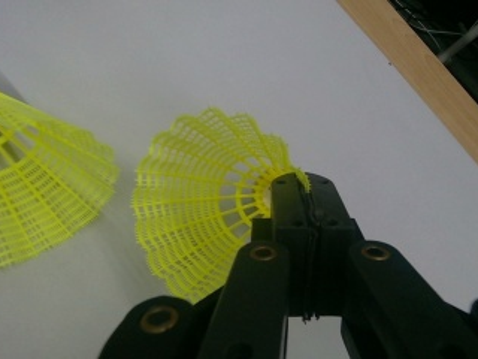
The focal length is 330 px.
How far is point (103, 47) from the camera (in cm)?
16.6
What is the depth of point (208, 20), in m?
0.200
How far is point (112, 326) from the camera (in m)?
0.125
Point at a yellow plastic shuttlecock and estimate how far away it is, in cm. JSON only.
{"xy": [212, 163], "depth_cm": 14.2}
